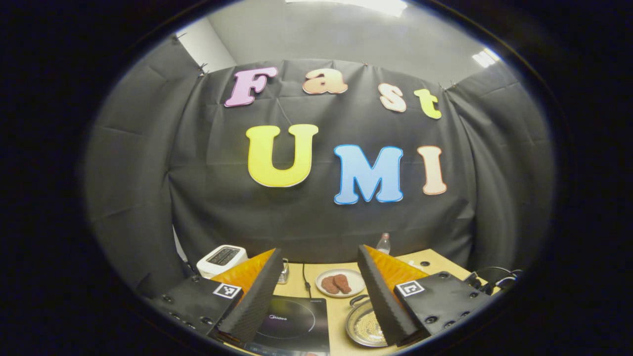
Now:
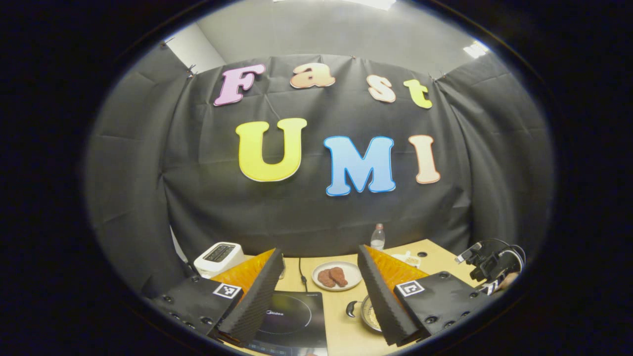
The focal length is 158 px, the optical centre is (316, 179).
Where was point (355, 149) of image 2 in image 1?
[365, 158]
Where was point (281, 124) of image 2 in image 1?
[292, 130]
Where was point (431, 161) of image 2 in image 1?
[438, 172]
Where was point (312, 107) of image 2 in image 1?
[324, 113]
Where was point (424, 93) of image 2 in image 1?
[434, 103]
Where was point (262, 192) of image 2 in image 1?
[269, 197]
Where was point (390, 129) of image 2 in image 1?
[400, 139]
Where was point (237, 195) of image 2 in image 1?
[244, 198]
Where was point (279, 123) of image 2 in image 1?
[290, 129]
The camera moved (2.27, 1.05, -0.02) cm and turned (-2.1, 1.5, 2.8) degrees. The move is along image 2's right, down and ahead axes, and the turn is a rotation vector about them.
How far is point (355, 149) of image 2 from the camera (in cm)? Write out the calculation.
Match in image 1: (365, 158)
Lens distortion: small
Corrected for the turn = (365, 158) rotated by (2.1, -1.5, -2.8) degrees = (360, 150)
Parallax in x = 360 - 355 = 5 px, too small to triangulate
Depth ≈ 73.8 cm
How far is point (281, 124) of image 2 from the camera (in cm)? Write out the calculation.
Match in image 1: (292, 130)
Lens distortion: too large to triangulate
Depth ≈ 72.8 cm
